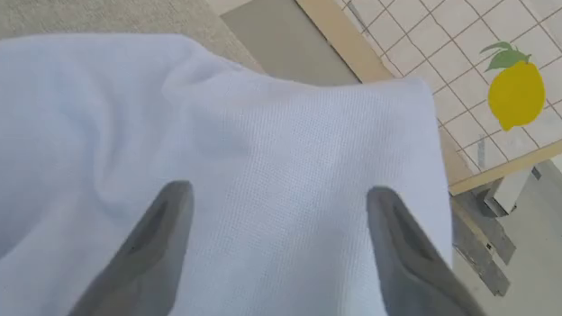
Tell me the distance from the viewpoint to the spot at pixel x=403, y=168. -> The depth is 15.7 cm.
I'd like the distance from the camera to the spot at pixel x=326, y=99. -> It's 16.2 cm away.
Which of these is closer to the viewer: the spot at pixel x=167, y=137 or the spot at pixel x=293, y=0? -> The spot at pixel x=167, y=137 is nearer.
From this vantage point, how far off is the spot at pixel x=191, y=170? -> The depth is 14.7 cm.
